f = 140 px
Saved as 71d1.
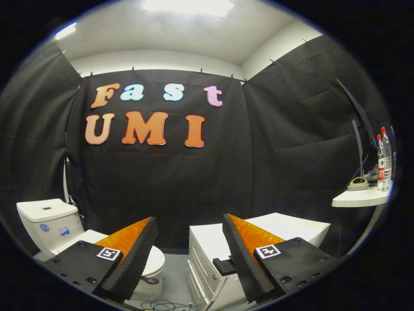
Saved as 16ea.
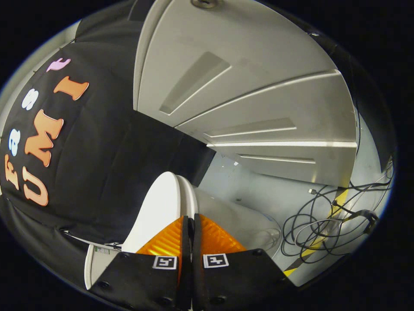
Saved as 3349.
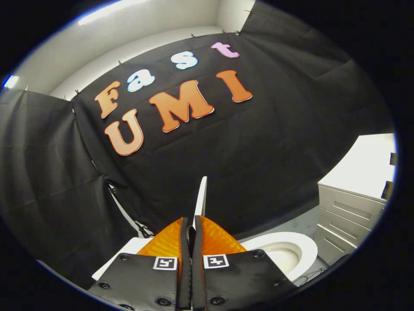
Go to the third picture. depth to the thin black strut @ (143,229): 1127 mm
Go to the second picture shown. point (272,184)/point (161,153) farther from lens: point (161,153)
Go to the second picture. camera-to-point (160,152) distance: 977 mm
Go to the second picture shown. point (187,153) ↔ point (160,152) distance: 216 mm
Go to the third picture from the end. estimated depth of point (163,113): 1178 mm
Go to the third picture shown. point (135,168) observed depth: 1021 mm
